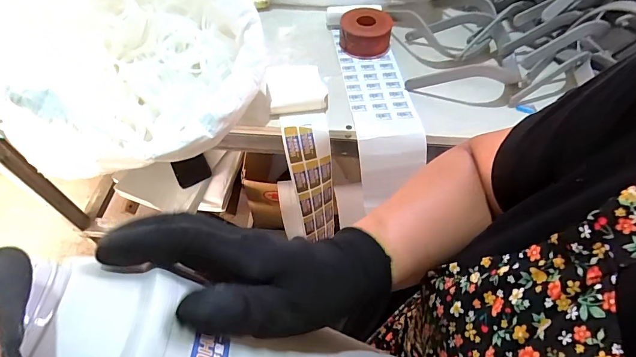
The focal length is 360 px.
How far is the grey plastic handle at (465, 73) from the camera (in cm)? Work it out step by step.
Edges: (405, 81), (520, 81)
Actual size ≈ 19.4 cm
Size in pixels = 520 − 405 = 115 px
Depth = focal length × actual size ÷ size in pixels = 360 × 19.4 ÷ 115 = 60.7 cm
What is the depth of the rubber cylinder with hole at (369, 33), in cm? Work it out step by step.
Edges: (339, 33), (391, 33)
Actual size ≈ 10.2 cm
Size in pixels = 391 − 339 = 52 px
Depth = focal length × actual size ÷ size in pixels = 360 × 10.2 ÷ 52 = 70.6 cm
